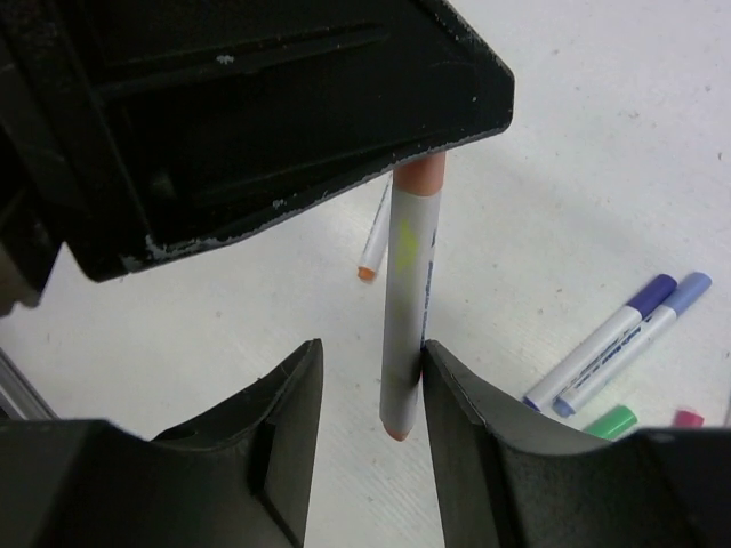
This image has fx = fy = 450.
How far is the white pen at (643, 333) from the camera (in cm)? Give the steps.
True span ≈ 12.4 cm
Endpoints: (558, 414), (706, 275)
Apparent span = √((706 - 558)² + (414 - 275)²) = 203 px
Distance = focal length × true span / apparent span = 450 × 12.4 / 203 = 27.5 cm
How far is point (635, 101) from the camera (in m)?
0.310
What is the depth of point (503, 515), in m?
0.059
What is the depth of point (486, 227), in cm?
31.3
